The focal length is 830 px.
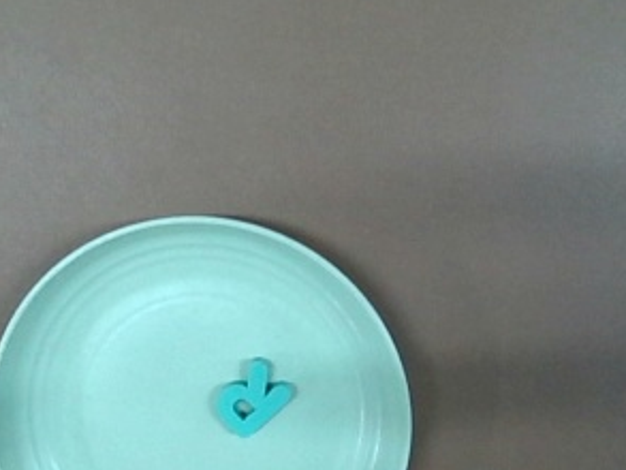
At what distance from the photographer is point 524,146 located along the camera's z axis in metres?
0.399

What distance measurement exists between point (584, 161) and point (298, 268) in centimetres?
14.1

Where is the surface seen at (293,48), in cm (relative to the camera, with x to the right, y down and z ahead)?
(-1.0, -8.4, 39.1)

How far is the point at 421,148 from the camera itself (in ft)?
1.302

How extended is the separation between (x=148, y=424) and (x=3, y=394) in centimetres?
7.1

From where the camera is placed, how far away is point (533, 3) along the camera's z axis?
0.394 m

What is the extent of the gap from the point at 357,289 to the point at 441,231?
4.7 centimetres

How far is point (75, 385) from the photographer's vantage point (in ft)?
1.286

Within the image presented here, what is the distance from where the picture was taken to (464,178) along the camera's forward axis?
39.9cm

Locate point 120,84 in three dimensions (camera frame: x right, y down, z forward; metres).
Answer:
(-0.089, -0.069, 0.389)

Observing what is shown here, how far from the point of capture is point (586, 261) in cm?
40.4

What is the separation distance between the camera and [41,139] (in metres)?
0.389

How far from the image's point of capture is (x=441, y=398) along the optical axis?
1.333ft

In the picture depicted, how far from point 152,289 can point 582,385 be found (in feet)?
0.700

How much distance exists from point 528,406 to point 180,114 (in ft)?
0.719

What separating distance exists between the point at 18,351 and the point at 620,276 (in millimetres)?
287

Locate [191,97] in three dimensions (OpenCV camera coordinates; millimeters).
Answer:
(-57, -63, 391)

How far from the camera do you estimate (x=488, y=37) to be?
0.394 m
